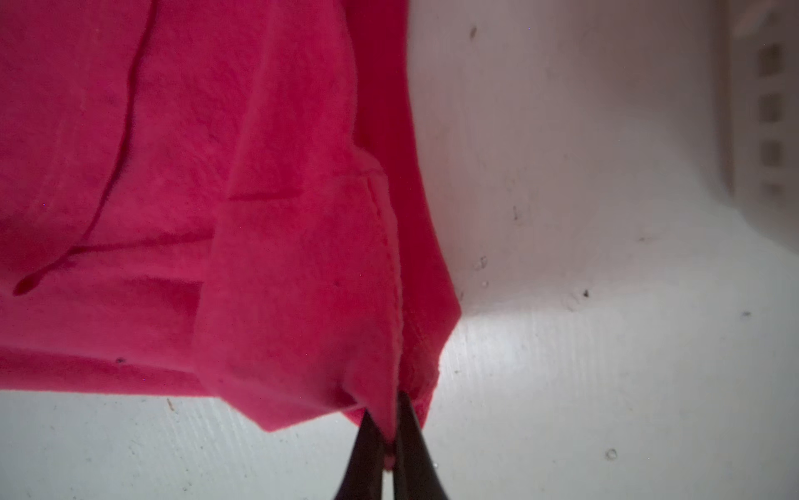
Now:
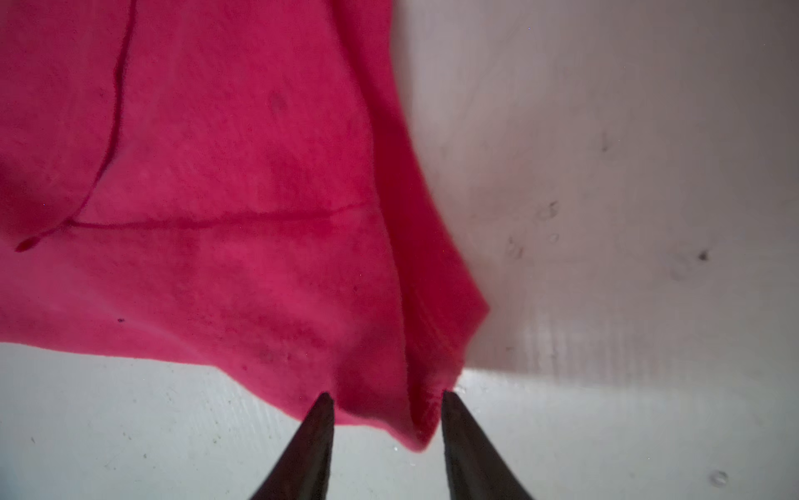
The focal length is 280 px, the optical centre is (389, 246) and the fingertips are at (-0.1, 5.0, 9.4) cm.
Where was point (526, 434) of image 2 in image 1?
[474, 440]
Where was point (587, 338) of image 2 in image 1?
[515, 359]
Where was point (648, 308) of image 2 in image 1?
[554, 332]
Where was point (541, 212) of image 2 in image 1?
[475, 264]
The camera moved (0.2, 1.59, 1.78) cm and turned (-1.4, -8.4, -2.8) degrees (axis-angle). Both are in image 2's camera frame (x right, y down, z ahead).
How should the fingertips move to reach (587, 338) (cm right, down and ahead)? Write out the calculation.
Match in image 1: (515, 359)
Lens distortion: small, but non-square pixels can throw off triangulation
Depth ≈ 9.1 cm
Right of the camera ≈ 6.4 cm
Down from the camera ≈ 2.8 cm
Offset = (right, down, depth) - fingertips = (6.4, 2.8, 9.1) - (-0.1, 5.0, 9.4) = (6.5, -2.2, -0.3) cm
Would the fingertips close on that exact spot? no
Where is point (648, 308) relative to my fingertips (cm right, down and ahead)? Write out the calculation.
Match in image 1: (554, 332)
Lens distortion: small
Corrected for the turn = (554, 332) rotated by (1.4, 8.4, 2.8) degrees = (608, 343)
Parallax in x = 608 - 648 = -40 px
Pixels from centre = 608 - 389 = 219 px
Depth = (focal length × move right - pixels from centre × move ahead) / parallax = (280 × 0.2 - 219 × 1.78) / (-40) = (56 - 389.82) / (-40) = -333.82 / (-40) = 8.3 cm
Right of the camera ≈ 7.8 cm
Down from the camera ≈ 1.7 cm
Offset = (right, down, depth) - fingertips = (7.8, 1.7, 8.3) - (-0.1, 5.0, 9.4) = (7.9, -3.3, -1.1) cm
Would the fingertips close on that exact spot? no
